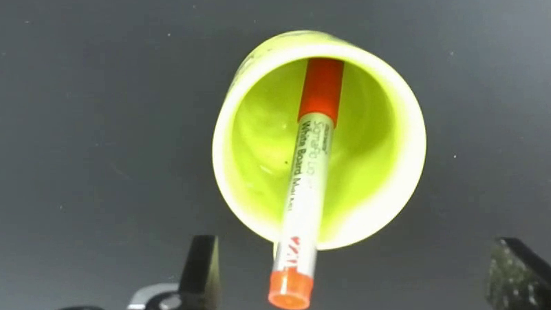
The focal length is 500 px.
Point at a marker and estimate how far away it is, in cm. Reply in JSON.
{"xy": [291, 284], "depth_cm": 19.1}
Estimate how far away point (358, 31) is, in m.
0.275
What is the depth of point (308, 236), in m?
0.204
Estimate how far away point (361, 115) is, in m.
0.271
